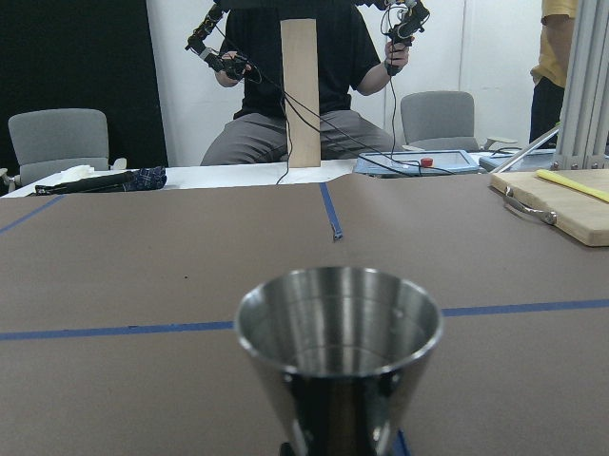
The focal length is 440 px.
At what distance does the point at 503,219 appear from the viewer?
0.499m

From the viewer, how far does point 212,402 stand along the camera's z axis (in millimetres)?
246

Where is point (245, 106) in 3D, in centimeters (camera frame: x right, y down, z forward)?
(-22.2, -46.6, 166.4)

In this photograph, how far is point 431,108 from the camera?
2.339 meters

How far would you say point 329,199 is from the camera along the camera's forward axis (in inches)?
23.95

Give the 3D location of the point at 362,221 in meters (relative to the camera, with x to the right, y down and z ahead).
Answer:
(0.066, -0.010, 0.514)

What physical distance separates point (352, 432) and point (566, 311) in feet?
0.779

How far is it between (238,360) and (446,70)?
255.6 centimetres

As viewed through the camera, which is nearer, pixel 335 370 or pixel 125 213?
pixel 335 370

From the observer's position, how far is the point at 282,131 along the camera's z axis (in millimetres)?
1593

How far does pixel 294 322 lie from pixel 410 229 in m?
0.313

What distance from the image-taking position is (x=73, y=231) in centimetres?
53.2

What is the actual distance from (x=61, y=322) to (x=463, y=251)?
0.351 meters

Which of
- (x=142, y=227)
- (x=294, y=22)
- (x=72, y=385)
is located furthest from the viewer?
(x=294, y=22)

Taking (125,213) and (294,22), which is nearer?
(125,213)

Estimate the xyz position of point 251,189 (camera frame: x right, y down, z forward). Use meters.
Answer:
(-0.081, -0.063, 0.675)

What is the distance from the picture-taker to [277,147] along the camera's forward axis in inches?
61.76

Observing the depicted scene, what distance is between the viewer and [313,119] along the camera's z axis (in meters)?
1.254

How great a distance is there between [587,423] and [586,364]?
5.3cm

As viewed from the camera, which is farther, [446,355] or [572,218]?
[572,218]

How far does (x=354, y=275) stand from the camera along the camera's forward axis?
0.200 m

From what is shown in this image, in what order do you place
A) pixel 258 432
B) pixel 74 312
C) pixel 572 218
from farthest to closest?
pixel 572 218 → pixel 74 312 → pixel 258 432

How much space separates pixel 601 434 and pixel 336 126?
1.422m
